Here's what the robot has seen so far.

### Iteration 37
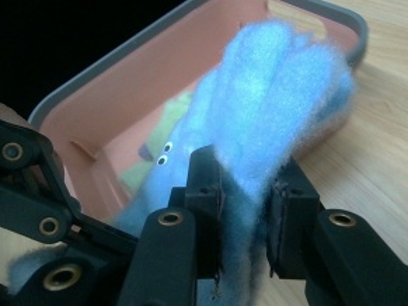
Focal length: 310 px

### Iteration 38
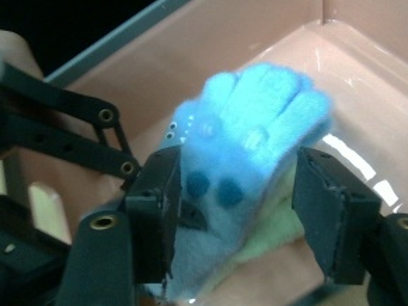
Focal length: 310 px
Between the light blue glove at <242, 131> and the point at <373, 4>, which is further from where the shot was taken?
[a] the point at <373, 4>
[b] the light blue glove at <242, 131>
[a]

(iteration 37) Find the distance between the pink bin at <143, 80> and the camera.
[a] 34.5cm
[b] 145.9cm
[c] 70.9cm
[a]

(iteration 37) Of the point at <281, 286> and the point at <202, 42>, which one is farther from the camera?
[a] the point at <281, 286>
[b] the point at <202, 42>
[b]

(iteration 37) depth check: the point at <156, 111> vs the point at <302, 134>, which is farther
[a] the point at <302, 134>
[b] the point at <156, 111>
[b]

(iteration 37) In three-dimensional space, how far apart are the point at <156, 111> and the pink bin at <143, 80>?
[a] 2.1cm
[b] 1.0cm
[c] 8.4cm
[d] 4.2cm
[d]

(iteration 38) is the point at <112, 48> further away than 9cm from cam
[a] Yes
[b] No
[a]

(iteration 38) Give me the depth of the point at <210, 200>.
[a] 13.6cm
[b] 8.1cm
[a]

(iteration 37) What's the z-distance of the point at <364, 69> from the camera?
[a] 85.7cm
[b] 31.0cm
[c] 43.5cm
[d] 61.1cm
[b]

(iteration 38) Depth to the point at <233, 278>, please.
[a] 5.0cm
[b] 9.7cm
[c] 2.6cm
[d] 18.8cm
[d]

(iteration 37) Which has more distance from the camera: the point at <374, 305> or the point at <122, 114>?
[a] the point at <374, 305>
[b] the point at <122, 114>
[b]

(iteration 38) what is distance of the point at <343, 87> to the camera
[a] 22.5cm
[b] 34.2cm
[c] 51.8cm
[a]

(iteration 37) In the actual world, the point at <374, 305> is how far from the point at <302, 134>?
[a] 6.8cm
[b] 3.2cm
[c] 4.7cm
[c]

